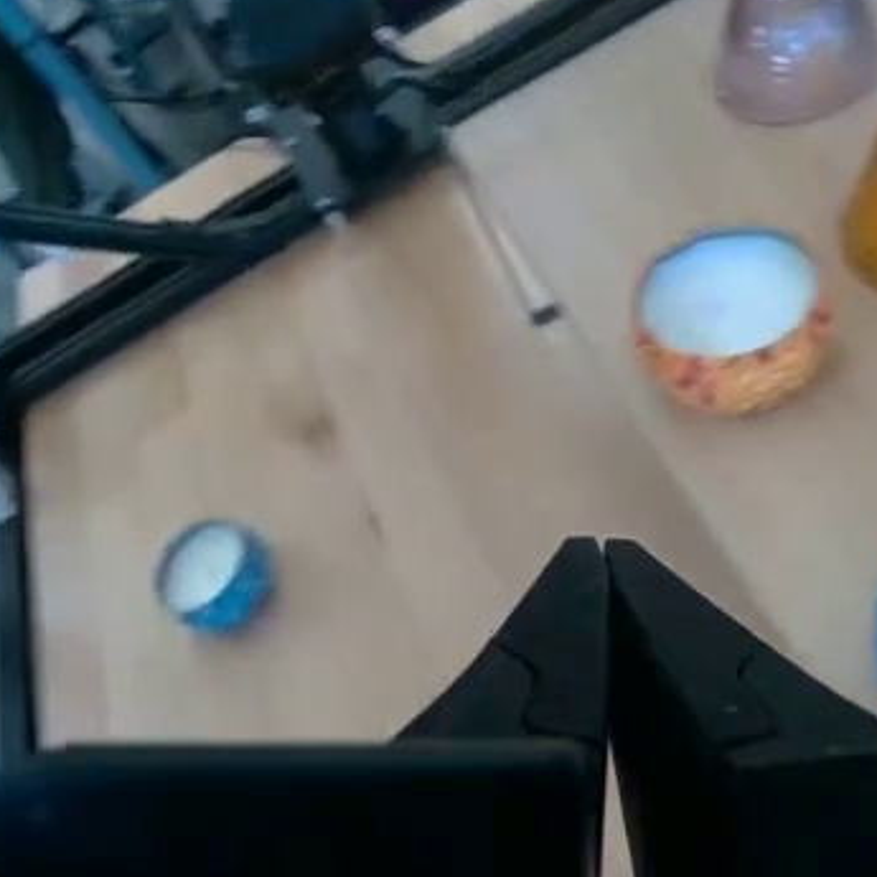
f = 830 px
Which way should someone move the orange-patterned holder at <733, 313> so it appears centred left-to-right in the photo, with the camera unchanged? left
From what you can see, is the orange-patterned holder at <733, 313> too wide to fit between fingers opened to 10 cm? no
